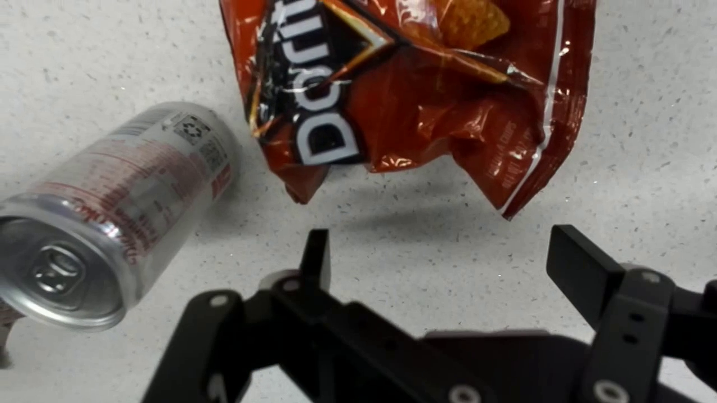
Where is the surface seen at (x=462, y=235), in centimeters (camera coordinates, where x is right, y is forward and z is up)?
(6.1, 24.2, -2.0)

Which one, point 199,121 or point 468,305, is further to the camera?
point 468,305

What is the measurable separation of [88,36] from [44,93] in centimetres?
4.7

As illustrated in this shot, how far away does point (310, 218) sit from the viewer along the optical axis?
245 mm

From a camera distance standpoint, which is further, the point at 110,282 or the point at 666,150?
the point at 666,150

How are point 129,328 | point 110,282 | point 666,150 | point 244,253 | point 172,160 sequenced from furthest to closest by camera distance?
point 129,328, point 244,253, point 666,150, point 172,160, point 110,282

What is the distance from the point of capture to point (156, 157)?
16.8 centimetres

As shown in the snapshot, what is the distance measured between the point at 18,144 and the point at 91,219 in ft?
0.520

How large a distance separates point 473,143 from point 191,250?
0.641 feet

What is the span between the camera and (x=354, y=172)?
0.227 m

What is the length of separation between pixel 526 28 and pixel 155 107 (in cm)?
17.2

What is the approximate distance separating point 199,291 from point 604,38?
0.276 meters

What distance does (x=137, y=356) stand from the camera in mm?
331

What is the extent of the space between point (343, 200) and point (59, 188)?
13.5 centimetres

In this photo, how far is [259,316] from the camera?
0.113m

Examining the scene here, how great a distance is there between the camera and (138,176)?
157 millimetres

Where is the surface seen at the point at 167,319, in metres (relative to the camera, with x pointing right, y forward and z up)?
(-0.140, 0.303, -0.086)

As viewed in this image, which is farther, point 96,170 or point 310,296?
point 96,170

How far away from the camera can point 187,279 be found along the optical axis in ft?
0.919

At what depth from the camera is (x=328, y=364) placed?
98mm

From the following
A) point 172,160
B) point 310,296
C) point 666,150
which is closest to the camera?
point 310,296

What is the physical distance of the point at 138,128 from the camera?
0.585 ft

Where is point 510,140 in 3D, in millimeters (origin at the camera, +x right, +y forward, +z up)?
(58, 156, 23)
